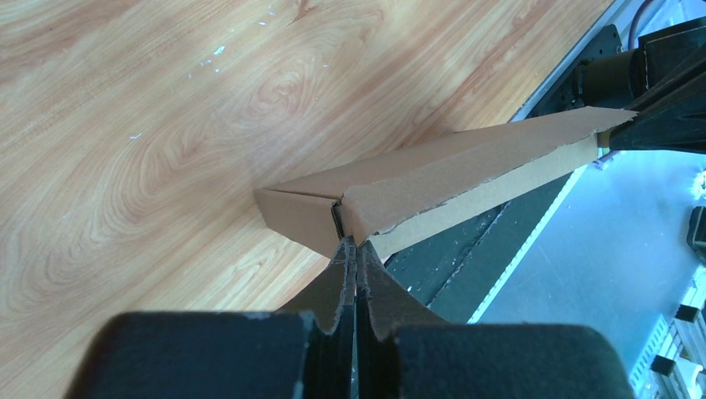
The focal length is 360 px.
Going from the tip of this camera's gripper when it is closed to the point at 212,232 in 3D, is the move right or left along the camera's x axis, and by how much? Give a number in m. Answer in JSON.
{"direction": "left", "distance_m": 0.100}

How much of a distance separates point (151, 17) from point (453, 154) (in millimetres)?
205

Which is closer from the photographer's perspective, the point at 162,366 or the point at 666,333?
the point at 162,366

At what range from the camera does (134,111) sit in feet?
0.729

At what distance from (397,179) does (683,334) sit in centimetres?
77.7

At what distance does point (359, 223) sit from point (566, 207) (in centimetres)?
39.8

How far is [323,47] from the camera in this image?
28.1cm

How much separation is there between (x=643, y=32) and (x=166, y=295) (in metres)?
0.676

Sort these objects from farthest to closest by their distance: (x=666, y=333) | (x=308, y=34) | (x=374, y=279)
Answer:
(x=666, y=333) → (x=308, y=34) → (x=374, y=279)

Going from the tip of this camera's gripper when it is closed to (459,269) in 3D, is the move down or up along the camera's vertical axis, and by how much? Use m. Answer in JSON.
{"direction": "down", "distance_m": 0.049}

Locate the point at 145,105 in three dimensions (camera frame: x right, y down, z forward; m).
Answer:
(-0.135, -0.062, 0.225)

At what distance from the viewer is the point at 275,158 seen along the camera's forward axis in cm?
26.8

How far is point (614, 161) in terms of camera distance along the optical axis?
0.489 m

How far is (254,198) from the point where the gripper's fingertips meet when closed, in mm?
137

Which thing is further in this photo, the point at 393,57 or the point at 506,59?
the point at 506,59

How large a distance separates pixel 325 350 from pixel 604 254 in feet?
1.853

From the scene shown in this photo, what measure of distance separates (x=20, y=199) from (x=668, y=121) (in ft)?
1.203

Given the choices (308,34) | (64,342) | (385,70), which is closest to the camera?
(64,342)

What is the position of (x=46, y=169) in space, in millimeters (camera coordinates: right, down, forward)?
(-179, -19, 203)

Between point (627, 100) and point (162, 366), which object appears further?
point (627, 100)

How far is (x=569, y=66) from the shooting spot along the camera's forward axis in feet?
1.402

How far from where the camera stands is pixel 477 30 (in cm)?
35.9

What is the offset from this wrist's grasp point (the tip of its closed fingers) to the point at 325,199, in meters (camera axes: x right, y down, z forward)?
(-0.014, -0.019, 0.010)

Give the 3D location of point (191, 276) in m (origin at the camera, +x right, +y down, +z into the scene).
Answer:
(-0.114, 0.050, 0.245)

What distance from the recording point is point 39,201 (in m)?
0.203

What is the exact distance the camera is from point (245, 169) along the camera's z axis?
0.257 m

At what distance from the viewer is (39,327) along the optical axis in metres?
0.206
